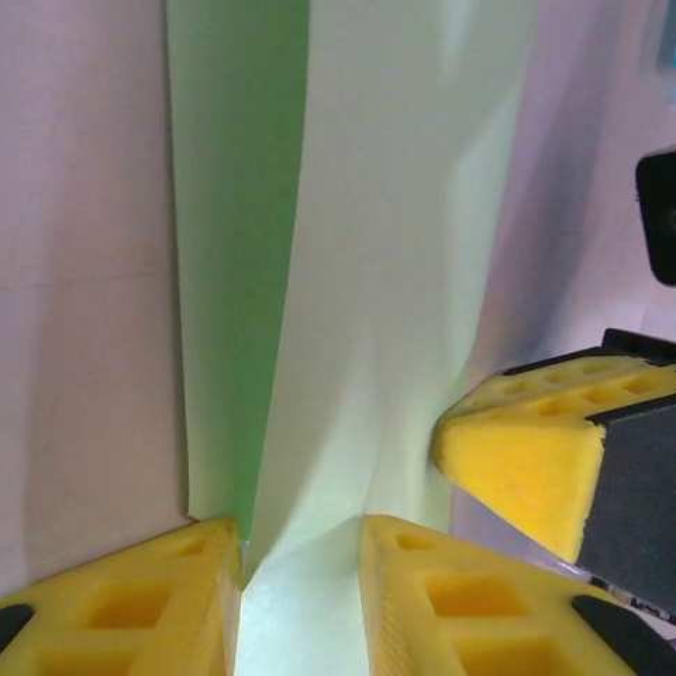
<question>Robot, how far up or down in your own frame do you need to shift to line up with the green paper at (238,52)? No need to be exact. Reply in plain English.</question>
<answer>Just 7cm up.</answer>
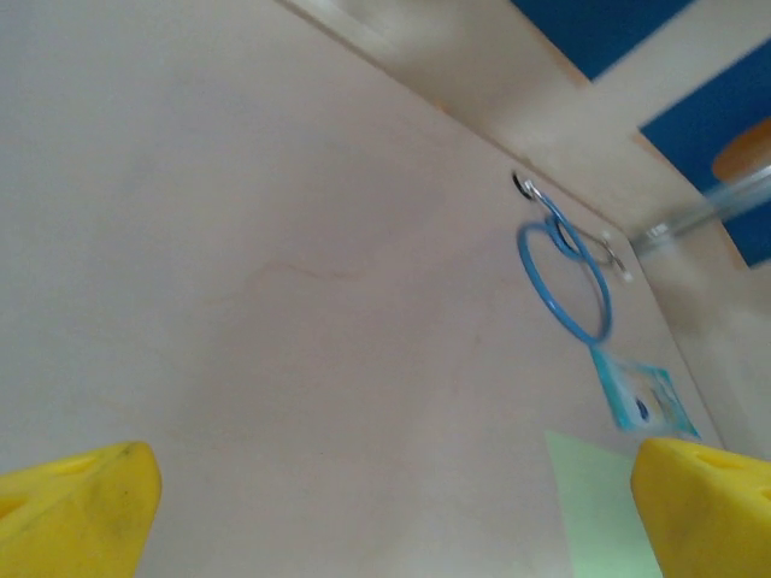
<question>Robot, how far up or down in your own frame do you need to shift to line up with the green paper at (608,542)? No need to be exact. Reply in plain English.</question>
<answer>Just 27cm down.</answer>
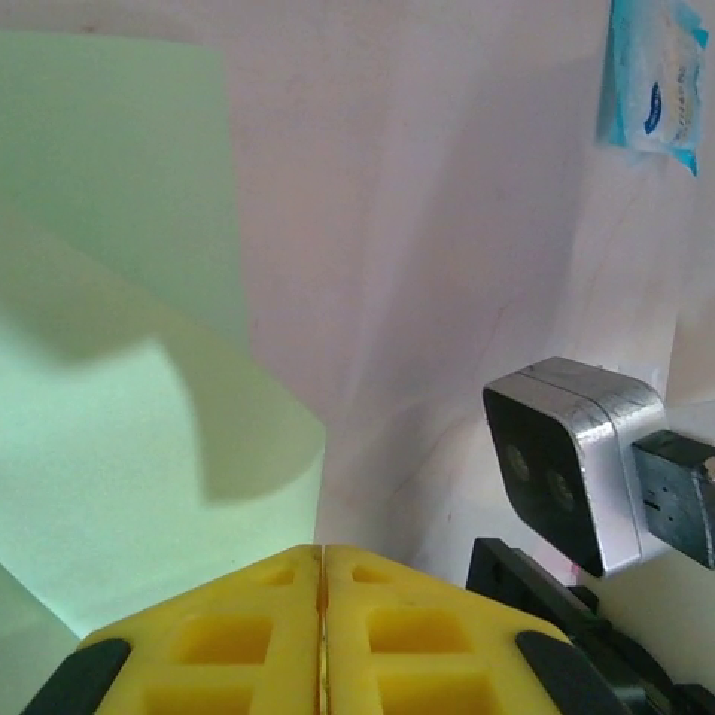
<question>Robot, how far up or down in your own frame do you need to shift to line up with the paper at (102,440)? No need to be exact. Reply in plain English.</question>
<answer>Just 2cm up.</answer>
